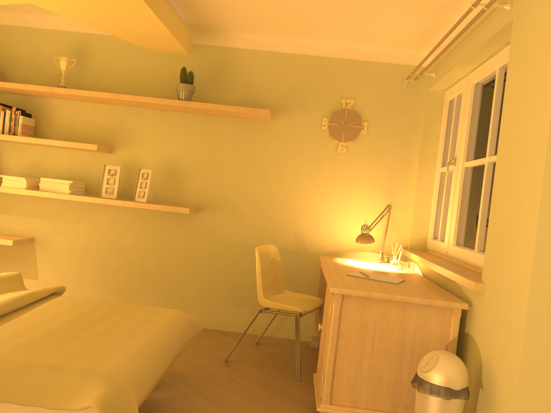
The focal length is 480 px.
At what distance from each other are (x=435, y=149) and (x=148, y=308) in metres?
2.46

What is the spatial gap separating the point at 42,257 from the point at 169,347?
2.23 meters

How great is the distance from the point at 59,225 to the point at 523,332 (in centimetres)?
348

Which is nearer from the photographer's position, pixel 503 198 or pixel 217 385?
pixel 503 198

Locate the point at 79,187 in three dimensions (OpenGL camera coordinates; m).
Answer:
(-1.55, 0.15, -3.78)

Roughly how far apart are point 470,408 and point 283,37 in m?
2.89

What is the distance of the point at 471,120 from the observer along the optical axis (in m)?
3.12

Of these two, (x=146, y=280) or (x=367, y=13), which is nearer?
(x=367, y=13)

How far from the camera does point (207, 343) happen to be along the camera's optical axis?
3.52 meters

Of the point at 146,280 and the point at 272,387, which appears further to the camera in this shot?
the point at 146,280

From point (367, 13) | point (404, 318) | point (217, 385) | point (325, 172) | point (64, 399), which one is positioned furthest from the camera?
point (325, 172)

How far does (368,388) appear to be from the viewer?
240 centimetres

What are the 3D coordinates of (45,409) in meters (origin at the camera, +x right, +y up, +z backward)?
(-0.83, -0.73, -1.72)

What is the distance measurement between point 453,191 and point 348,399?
5.23ft

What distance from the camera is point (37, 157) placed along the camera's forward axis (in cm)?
395

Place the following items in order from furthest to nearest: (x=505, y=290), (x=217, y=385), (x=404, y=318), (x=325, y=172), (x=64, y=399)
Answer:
(x=325, y=172) → (x=217, y=385) → (x=404, y=318) → (x=505, y=290) → (x=64, y=399)

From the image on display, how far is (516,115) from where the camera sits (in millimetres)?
2110

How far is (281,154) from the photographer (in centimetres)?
386

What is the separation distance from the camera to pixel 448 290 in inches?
108

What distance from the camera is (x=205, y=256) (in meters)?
3.90

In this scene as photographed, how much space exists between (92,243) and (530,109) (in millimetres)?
3310

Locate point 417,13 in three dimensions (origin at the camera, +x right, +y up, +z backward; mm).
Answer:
(907, 1233, -3041)

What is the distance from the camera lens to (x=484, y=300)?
2223 mm
